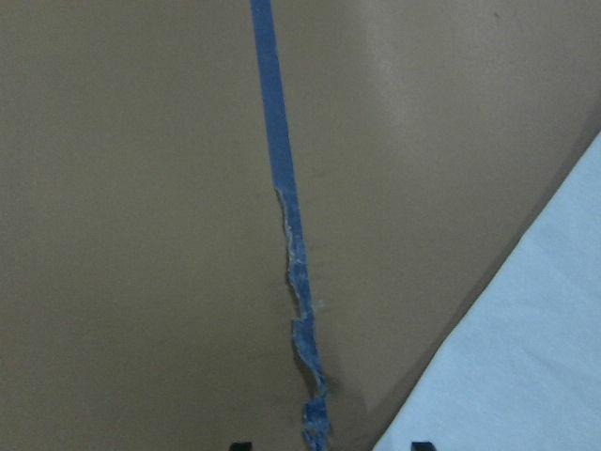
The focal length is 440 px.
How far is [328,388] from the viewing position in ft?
0.573

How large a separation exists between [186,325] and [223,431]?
0.043 meters

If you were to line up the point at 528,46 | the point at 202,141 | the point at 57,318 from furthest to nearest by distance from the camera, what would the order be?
the point at 528,46
the point at 202,141
the point at 57,318

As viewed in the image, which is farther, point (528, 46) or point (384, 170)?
point (528, 46)

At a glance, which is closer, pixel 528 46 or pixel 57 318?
pixel 57 318

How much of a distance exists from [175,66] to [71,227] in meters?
0.087

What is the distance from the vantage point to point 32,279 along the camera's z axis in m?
0.176

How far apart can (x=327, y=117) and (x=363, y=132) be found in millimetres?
18

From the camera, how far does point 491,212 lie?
0.650 feet

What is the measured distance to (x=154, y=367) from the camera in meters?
0.172

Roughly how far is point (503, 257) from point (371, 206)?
0.063 m

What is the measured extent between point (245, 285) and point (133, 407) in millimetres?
63

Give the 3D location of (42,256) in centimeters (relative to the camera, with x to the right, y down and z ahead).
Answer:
(-10.6, 1.2, 17.9)

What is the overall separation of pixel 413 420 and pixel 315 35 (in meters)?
0.179

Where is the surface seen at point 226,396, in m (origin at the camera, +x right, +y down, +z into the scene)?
(-0.029, 0.066, 0.171)

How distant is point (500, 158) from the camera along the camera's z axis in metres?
0.205

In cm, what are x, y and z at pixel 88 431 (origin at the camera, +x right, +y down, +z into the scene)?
(-8.0, 7.7, 16.4)

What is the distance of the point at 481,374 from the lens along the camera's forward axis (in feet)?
0.590

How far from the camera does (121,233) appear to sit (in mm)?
183

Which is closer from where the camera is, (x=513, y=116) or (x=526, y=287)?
(x=526, y=287)

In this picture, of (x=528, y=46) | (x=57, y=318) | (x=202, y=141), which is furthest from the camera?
(x=528, y=46)

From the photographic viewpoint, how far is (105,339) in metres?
0.173

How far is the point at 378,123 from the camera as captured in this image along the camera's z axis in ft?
0.672
